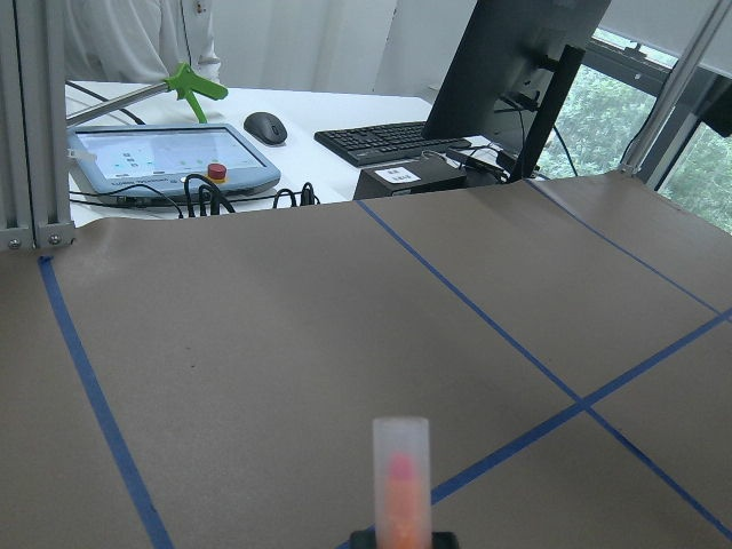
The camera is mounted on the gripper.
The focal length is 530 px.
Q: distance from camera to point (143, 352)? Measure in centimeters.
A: approximately 43.0 cm
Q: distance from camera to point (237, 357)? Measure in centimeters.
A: approximately 45.4 cm
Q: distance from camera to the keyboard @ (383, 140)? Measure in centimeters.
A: approximately 123.5 cm
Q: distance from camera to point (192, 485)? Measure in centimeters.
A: approximately 35.2 cm
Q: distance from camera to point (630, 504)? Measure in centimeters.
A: approximately 44.1 cm
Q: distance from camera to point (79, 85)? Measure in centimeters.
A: approximately 104.1 cm
